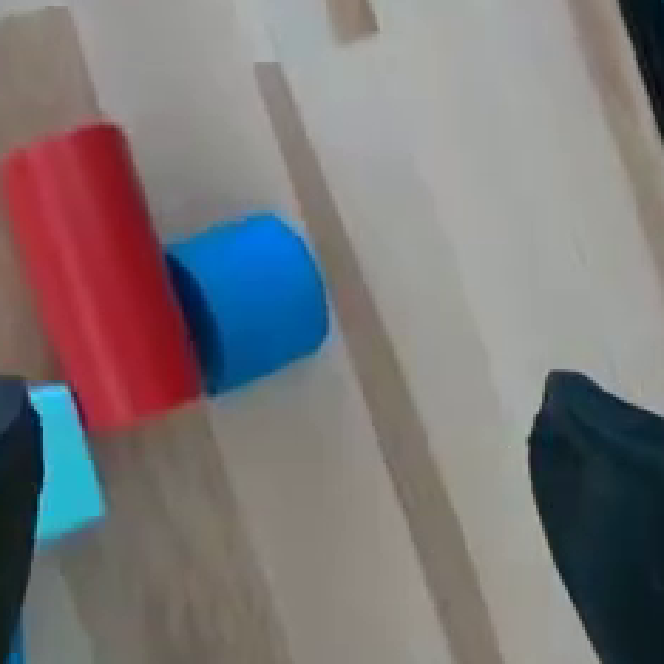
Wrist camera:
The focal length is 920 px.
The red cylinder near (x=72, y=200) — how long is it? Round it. About 6 cm
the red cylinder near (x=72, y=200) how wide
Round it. About 3 cm
